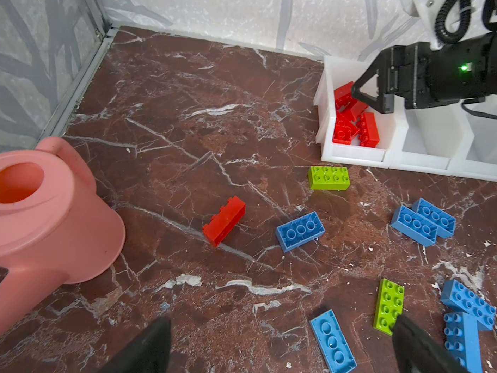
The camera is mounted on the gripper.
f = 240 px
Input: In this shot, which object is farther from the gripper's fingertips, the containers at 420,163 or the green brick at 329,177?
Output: containers
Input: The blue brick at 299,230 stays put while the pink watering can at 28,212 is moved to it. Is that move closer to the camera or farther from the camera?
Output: farther
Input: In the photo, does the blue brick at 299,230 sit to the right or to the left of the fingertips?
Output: right
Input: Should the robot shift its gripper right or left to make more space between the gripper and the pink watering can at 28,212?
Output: right
